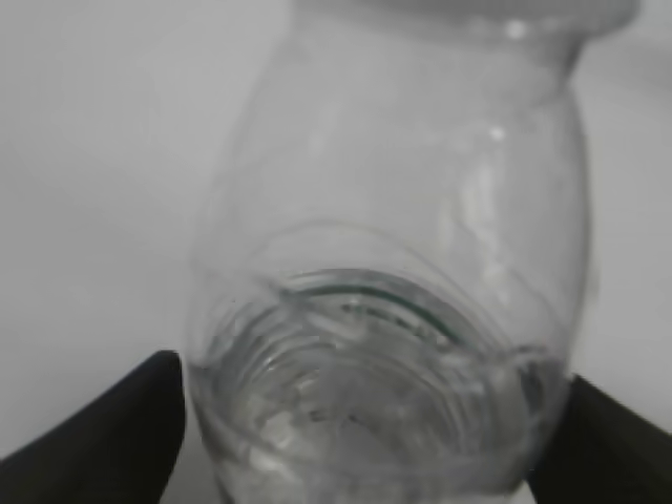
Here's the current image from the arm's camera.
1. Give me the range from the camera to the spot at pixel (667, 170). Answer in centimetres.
32.9 centimetres
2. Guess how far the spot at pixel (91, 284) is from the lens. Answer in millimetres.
224 millimetres
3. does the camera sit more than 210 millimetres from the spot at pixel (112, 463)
No
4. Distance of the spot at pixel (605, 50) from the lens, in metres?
0.448 metres
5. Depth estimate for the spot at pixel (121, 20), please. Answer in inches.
16.0 inches
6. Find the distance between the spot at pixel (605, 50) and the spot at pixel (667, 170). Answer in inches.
6.6 inches
